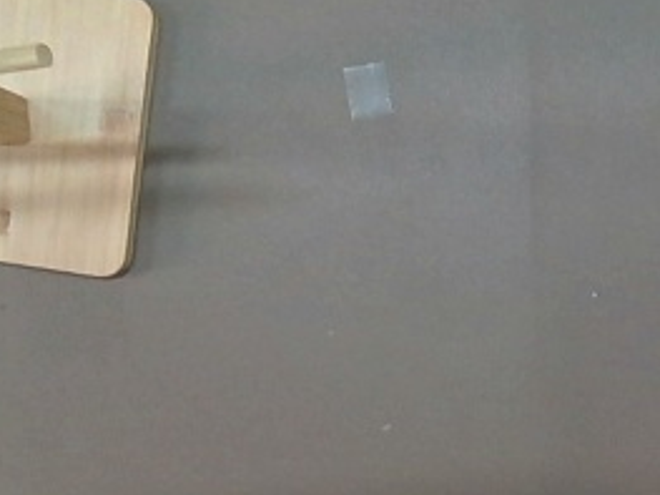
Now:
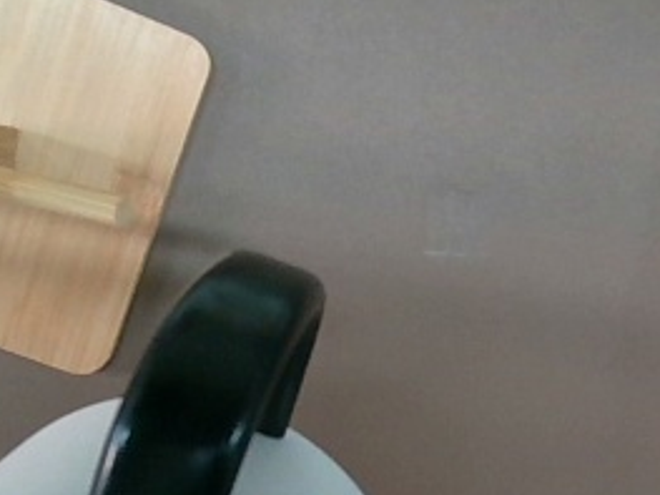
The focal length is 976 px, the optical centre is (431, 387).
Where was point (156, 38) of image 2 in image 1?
[109, 5]
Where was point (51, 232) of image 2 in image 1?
[65, 170]
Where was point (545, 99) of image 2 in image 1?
out of view
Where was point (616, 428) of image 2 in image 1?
[550, 230]
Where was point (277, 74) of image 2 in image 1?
[205, 9]
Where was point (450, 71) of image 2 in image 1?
out of view
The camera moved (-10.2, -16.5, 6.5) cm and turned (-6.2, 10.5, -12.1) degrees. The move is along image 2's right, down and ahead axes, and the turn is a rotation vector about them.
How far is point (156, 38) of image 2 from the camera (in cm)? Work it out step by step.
Same point in image 1: (109, 5)
Lens distortion: small
With the camera's turn undone = (109, 5) rotated by (6.2, -10.5, 12.1) degrees = (-14, -247)
Disparity in y = -247 - 38 = -285 px
Pixels from centre = -247 - 387 = -634 px
Depth = (focal length * move down - pixels from centre * move ahead) / disparity = (976 * (-16.5) - (-634) * 6.5) / (-285) = (-16104 - (-4121)) / (-285) = -11983 / (-285) = 42.0 cm
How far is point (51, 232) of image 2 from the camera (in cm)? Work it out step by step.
Same point in image 1: (65, 170)
Lens distortion: small
With the camera's turn undone = (65, 170) rotated by (6.2, -10.5, 12.1) degrees = (-99, -71)
Disparity in y = -71 - 232 = -303 px
Pixels from centre = -71 - 387 = -458 px
Depth = (focal length * move down - pixels from centre * move ahead) / disparity = (976 * (-16.5) - (-458) * 6.5) / (-303) = (-16104 - (-2977)) / (-303) = -13127 / (-303) = 43.3 cm
